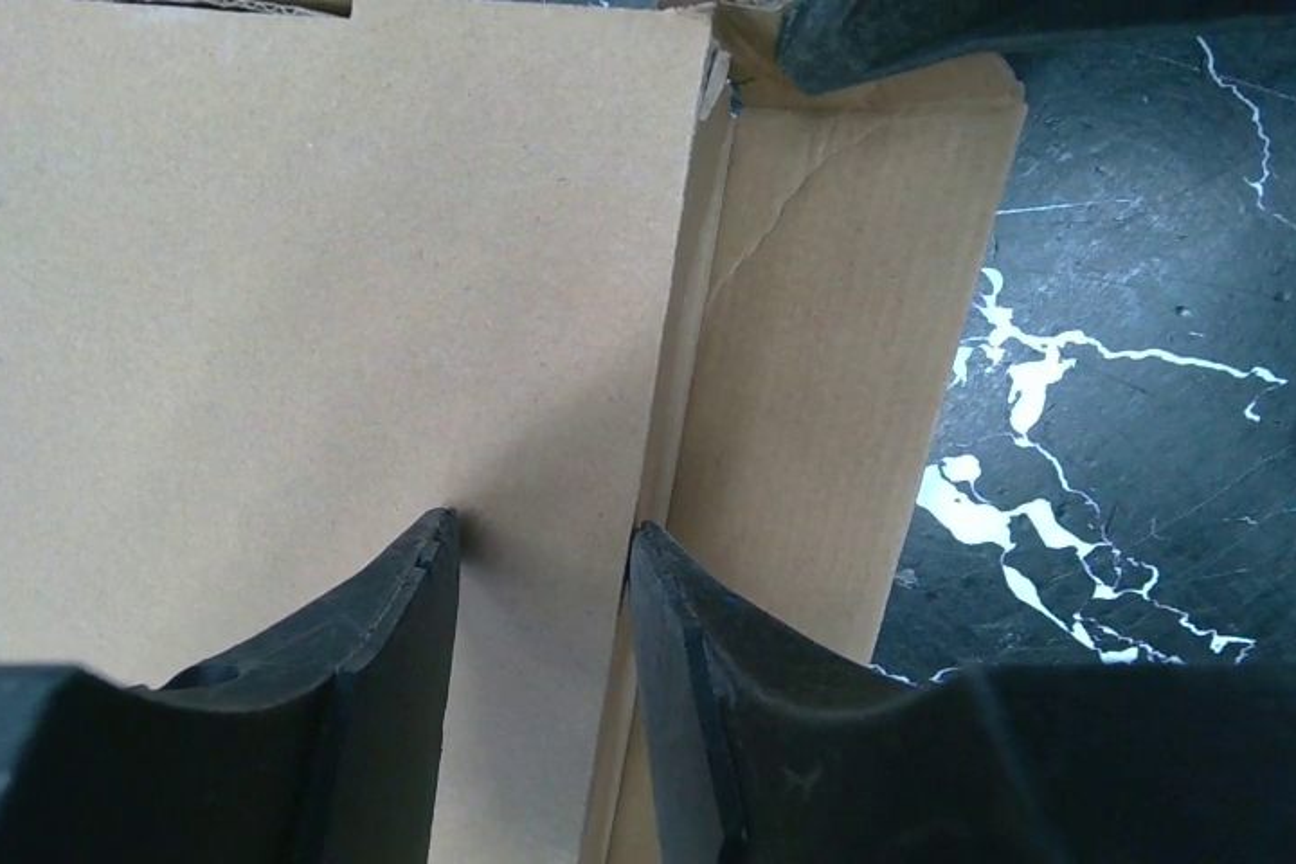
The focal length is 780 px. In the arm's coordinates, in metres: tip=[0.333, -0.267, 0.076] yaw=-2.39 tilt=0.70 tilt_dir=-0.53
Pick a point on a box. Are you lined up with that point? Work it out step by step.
Box: pixel (312, 274)
Where the gripper would land if lowered vertically: (542, 531)
Gap right in the picture ≈ -0.041 m
Gap up in the picture ≈ 0.047 m
Picture right, in the arm's axes = (cos(yaw), sin(yaw)) = (cos(-2.39), sin(-2.39)) = (-0.731, -0.683)
Picture up, in the arm's axes = (-sin(yaw), cos(yaw)) = (0.683, -0.731)
Move = gap right × picture right + gap up × picture up = -0.041 × (-0.731, -0.683) + 0.047 × (0.683, -0.731) = (0.062, -0.006) m
Target = tip + move = (0.333, -0.267) + (0.062, -0.006) = (0.395, -0.273) m
Distance to move = √(0.062² + (-0.006)²) = 0.062 m
Lined up (within 0.02 m)? 0.062 ≥ 0.02, so no
